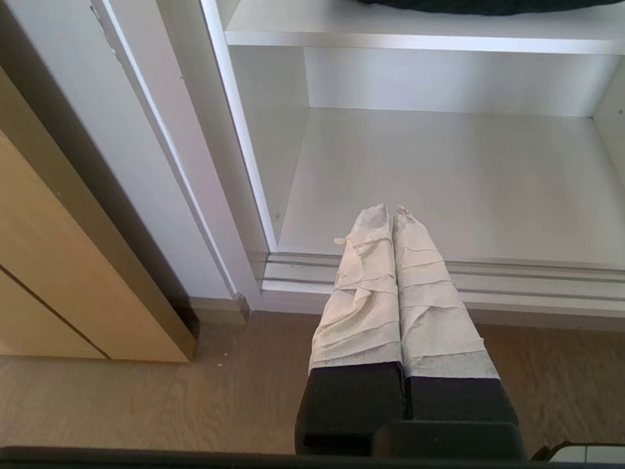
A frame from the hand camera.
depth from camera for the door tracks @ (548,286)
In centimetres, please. 78.1
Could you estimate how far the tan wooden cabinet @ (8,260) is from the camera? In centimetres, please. 55.8
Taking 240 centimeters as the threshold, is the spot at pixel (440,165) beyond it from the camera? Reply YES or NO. NO
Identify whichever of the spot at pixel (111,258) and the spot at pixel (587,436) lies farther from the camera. spot at pixel (587,436)
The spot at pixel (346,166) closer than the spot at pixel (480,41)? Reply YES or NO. NO
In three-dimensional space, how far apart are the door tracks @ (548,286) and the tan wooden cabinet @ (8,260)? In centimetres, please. 86.5
